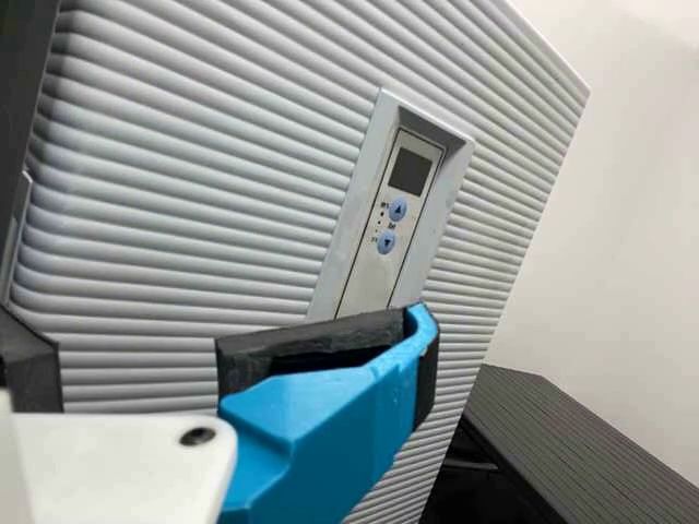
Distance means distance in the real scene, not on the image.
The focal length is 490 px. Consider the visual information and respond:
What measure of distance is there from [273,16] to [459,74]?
10.9 centimetres

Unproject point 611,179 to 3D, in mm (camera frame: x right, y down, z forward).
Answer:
(469, -140, 870)

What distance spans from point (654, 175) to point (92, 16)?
98.9 cm

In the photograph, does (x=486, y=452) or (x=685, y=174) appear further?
(x=685, y=174)

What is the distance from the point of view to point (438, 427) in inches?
14.43

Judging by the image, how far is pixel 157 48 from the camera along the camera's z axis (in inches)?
6.49

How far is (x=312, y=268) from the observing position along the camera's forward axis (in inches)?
9.27

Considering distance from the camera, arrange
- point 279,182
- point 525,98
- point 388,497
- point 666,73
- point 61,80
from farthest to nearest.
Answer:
point 666,73 → point 388,497 → point 525,98 → point 279,182 → point 61,80

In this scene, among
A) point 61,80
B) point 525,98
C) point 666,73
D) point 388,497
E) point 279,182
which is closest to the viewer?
point 61,80

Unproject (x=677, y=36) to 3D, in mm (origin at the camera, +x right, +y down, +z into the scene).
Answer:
(574, -384, 844)

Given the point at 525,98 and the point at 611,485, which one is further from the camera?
the point at 611,485

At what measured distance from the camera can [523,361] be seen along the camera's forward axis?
0.90 metres

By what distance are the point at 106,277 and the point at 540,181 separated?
0.915 ft

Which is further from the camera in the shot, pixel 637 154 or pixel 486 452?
pixel 637 154

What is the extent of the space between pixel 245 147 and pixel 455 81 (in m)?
0.12

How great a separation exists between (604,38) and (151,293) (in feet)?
2.84

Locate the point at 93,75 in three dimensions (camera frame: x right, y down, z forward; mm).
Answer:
(-80, -59, 158)

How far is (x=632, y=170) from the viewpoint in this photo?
0.88 m

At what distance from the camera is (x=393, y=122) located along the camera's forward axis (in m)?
0.23

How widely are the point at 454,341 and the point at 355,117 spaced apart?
0.602 ft

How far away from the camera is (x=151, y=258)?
0.614 ft

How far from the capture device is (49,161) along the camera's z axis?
0.16 meters

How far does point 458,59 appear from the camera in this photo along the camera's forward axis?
247 millimetres
